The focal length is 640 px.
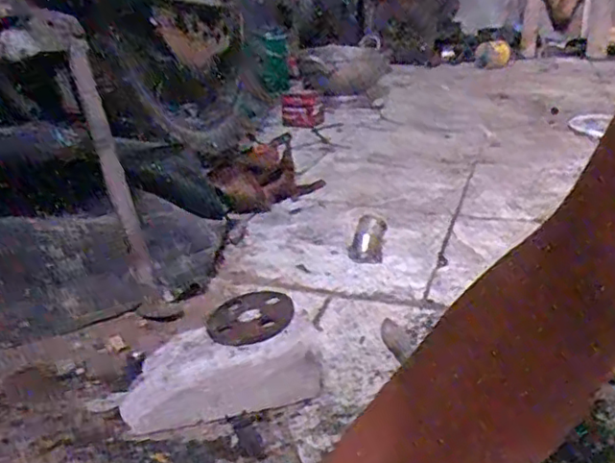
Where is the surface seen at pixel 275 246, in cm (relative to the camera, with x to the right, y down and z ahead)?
(-4.5, 2.1, 90.6)

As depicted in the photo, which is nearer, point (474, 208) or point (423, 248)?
point (423, 248)

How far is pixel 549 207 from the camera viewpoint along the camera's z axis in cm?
105.8

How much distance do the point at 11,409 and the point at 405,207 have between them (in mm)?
678

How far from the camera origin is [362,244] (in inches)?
33.27

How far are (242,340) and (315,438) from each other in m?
0.102

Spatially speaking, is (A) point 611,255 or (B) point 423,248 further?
(B) point 423,248

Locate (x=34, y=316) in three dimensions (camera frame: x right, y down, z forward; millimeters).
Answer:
(-287, 89, 668)

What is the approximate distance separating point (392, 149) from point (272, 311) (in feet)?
2.954

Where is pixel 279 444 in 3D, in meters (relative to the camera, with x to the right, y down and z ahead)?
(-0.023, 0.172, 0.516)

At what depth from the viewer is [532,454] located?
32.2 cm

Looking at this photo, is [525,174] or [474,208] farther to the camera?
[525,174]

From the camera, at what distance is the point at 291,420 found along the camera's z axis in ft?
1.785

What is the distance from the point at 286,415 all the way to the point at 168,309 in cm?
22.1

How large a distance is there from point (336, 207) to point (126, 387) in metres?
0.549

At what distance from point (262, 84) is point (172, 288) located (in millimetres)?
803

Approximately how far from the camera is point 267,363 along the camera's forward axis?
1.761 feet

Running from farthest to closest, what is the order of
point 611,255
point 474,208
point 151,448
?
point 474,208 → point 151,448 → point 611,255

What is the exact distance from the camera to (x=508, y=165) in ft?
4.208

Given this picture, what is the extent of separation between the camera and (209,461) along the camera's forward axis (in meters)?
0.496

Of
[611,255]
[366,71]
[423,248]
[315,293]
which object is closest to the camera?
[611,255]

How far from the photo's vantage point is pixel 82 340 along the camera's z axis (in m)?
0.641

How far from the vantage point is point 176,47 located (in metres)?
1.018
